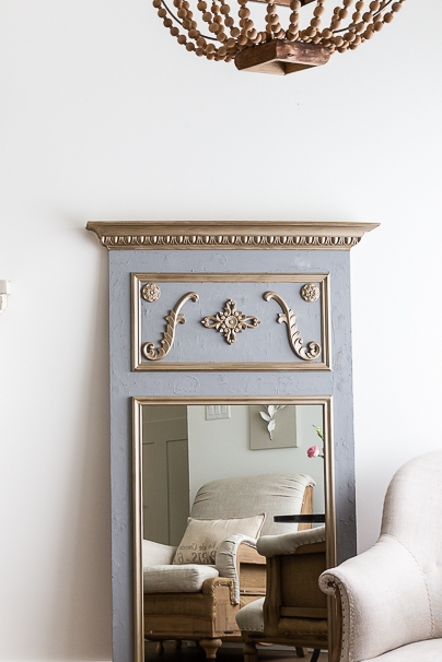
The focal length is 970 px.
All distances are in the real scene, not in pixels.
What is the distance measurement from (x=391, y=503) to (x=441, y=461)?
217mm

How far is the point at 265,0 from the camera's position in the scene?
142cm

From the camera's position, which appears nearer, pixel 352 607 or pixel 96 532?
pixel 352 607

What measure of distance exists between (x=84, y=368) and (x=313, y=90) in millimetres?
1285

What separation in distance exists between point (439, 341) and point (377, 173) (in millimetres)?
650

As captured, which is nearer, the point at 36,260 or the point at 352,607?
the point at 352,607

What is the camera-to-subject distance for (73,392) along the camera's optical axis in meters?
3.48

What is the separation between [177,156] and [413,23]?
0.97 m

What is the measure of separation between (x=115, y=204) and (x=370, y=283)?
3.12ft

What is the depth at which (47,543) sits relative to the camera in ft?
11.4

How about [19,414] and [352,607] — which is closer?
[352,607]

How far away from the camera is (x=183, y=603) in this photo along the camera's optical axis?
3.31m

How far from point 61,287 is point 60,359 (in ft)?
0.83

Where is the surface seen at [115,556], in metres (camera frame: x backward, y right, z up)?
(-3.36, -0.37, -0.78)

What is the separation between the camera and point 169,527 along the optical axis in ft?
10.9

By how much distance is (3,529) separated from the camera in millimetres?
3474

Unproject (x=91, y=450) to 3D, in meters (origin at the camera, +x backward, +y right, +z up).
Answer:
(-3.48, -0.46, -0.43)

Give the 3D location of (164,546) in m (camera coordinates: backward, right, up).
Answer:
(-3.34, -0.20, -0.75)

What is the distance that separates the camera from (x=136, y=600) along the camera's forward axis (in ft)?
11.0

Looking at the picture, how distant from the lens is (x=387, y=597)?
108 inches

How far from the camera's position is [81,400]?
3.48m
